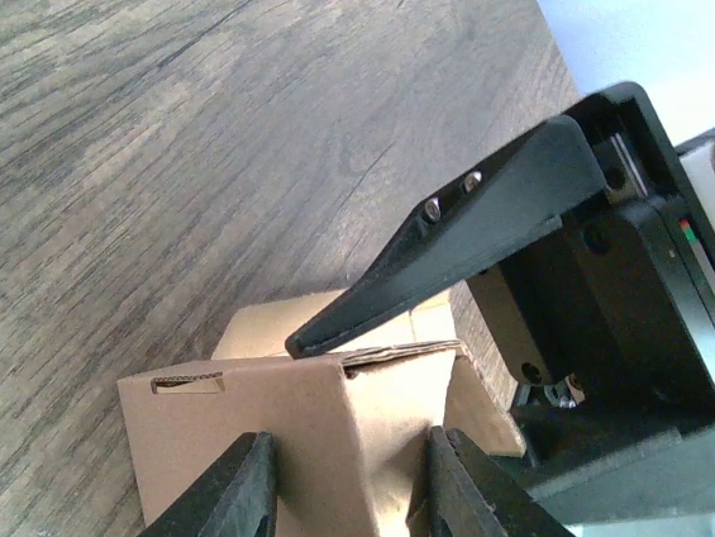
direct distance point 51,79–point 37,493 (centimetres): 14.0
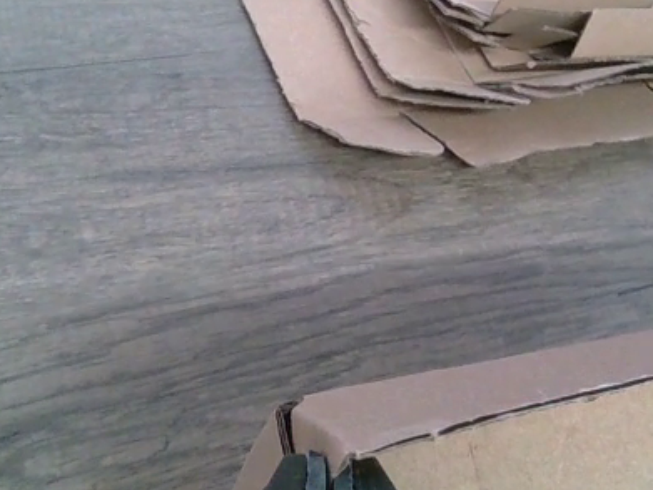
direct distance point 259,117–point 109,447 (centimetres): 17.2
